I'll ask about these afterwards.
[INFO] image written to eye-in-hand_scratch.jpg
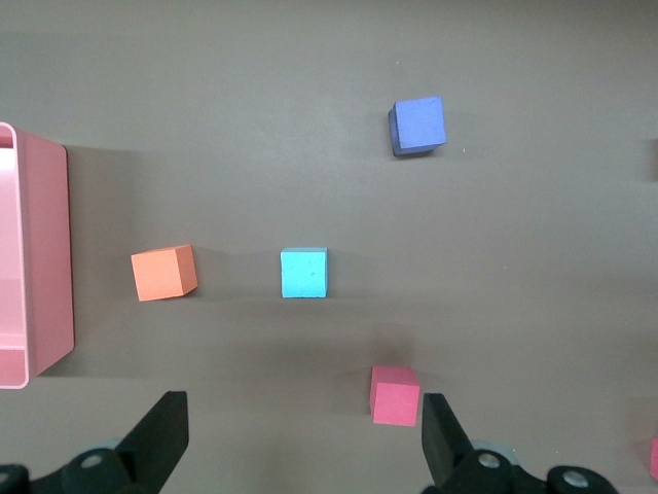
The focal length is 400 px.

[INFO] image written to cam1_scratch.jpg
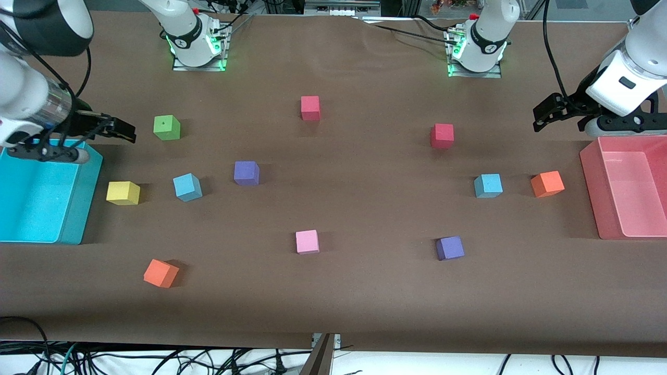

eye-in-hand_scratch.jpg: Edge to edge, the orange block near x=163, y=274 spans 8 centimeters.
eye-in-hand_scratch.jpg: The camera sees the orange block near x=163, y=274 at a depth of 52 centimeters.
